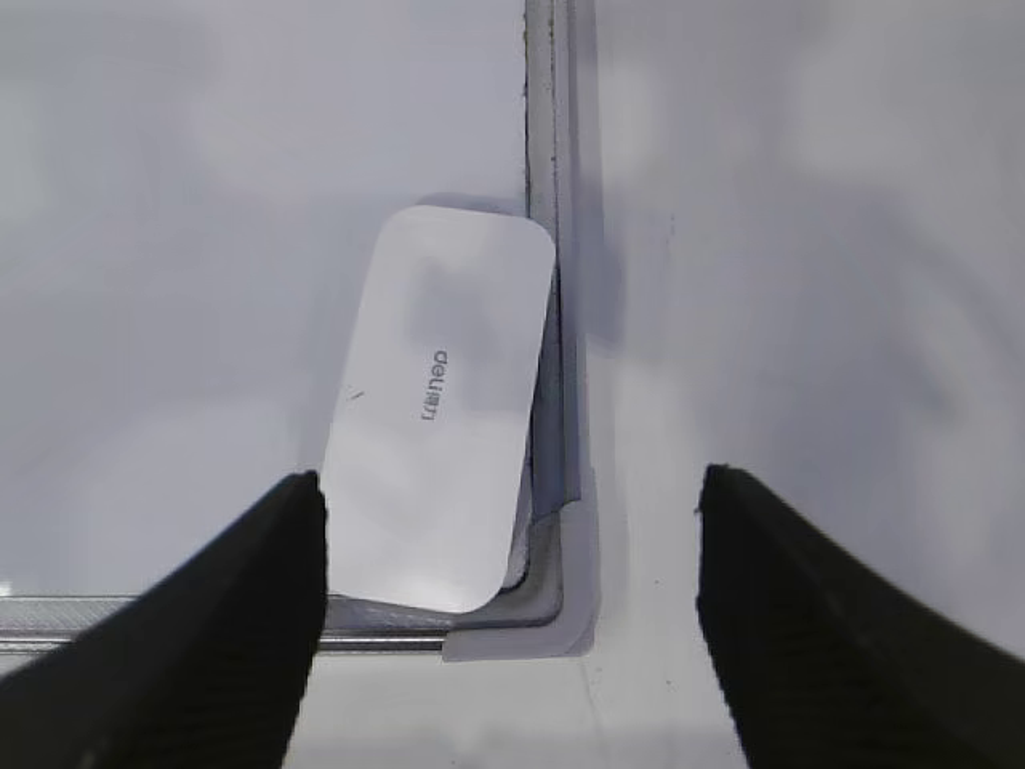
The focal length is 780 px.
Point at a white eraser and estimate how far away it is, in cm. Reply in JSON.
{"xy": [433, 415], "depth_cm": 24.0}
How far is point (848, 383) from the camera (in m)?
0.283
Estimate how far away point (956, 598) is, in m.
0.262
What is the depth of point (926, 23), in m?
0.324
